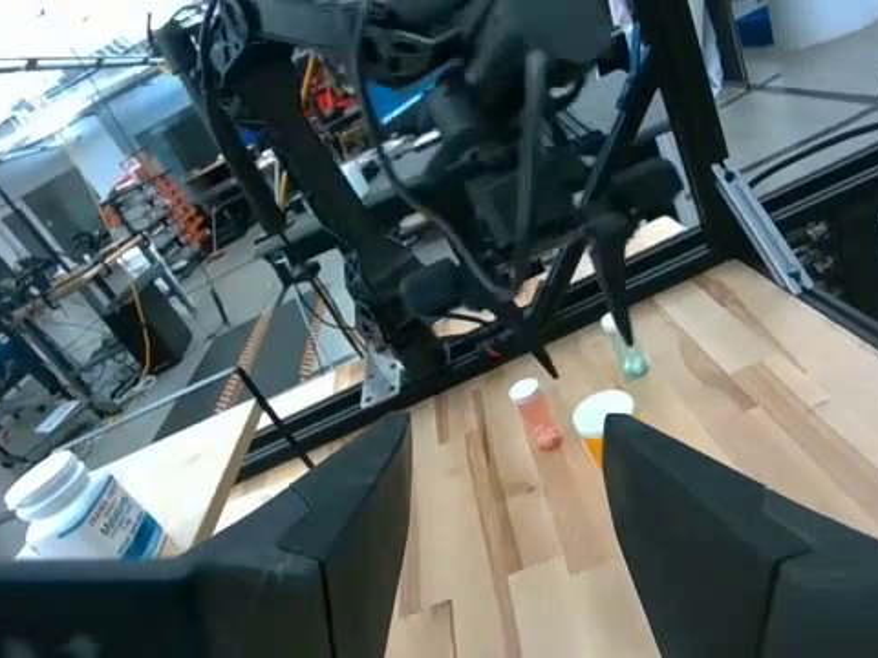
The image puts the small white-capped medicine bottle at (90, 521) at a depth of 32.8 centimetres.
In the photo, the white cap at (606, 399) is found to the right of the gripper.
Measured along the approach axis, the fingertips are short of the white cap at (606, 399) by 29.1 centimetres.
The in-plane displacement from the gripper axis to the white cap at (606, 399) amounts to 9.8 centimetres to the right and 13.5 centimetres down.
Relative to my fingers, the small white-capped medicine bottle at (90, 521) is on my left.
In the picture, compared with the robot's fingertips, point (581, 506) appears lower.
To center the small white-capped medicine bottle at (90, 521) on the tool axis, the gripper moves 21.5 centimetres to the left and 15.5 centimetres down.
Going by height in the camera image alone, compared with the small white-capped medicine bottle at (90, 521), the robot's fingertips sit higher.
